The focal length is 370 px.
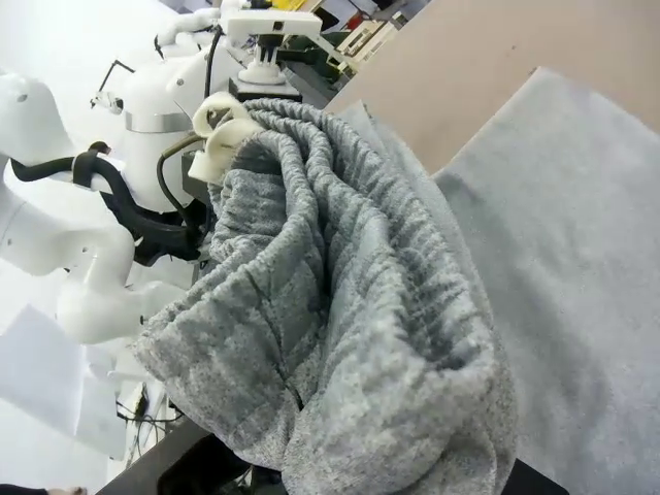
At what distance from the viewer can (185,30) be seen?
1.77 m

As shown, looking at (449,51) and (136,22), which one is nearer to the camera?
(449,51)

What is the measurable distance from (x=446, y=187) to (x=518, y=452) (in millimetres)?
231

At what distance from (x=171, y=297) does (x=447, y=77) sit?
1.844 feet

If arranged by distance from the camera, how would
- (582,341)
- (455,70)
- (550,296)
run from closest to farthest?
(582,341) → (550,296) → (455,70)

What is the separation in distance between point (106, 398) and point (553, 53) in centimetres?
104.8

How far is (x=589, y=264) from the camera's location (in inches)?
7.57

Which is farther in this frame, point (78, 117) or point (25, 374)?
point (78, 117)

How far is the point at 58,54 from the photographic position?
2.02 metres

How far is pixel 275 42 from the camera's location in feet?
0.85

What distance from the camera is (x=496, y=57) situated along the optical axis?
0.35 m

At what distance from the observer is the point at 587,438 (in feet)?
0.48

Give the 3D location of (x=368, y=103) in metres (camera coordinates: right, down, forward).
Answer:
(0.057, -0.230, 0.533)

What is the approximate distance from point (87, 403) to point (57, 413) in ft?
0.32

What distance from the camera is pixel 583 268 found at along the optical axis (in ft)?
0.64

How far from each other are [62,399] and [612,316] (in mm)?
920

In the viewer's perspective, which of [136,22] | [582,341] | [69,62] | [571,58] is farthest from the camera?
[136,22]

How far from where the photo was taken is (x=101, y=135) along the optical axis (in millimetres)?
2181

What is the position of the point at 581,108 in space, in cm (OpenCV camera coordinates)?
(20.2, -11.9, 23.8)

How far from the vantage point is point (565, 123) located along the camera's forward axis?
9.66 inches

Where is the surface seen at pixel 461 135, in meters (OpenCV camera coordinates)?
(0.129, -0.118, 0.341)

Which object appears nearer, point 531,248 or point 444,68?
point 531,248

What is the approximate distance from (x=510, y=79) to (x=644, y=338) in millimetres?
279
